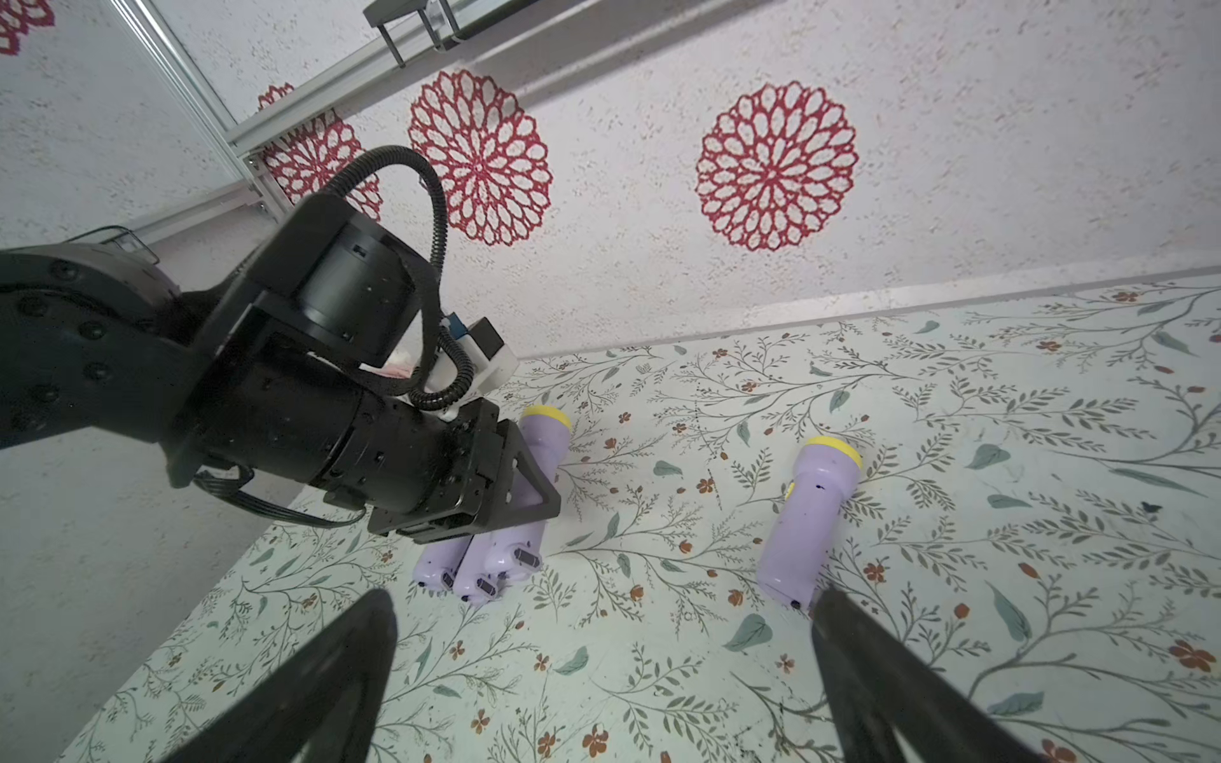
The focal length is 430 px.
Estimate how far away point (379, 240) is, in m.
0.198
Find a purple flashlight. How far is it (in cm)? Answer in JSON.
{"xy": [828, 459], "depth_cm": 33.0}
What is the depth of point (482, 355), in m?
0.308
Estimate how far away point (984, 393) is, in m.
0.375
